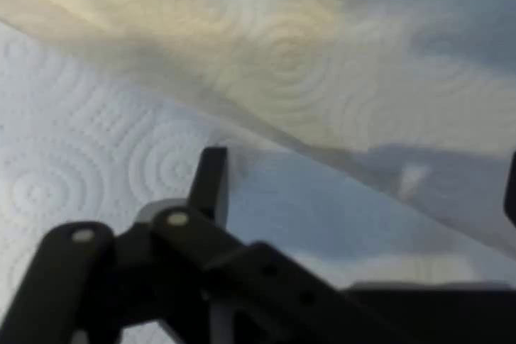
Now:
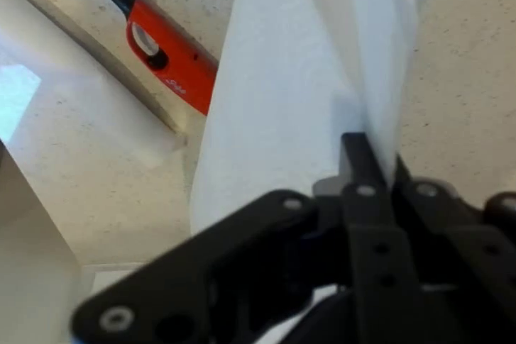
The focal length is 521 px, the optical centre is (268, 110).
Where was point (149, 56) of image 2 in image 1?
out of view
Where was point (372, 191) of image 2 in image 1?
on the gripper
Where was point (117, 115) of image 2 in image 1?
out of view
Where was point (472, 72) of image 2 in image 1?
out of view
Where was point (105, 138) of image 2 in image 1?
out of view
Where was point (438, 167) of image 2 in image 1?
out of view
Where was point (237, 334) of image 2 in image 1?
on the gripper
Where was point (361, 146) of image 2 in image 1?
on the gripper
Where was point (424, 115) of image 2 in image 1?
out of view
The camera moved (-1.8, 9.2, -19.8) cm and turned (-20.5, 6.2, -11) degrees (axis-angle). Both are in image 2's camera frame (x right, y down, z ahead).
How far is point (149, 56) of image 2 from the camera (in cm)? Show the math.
In image 1: out of view, so can't triangulate
Depth ≈ 43.4 cm
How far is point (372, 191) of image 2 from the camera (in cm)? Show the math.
In image 1: it moves with the camera, so can't triangulate
Depth ≈ 12.5 cm
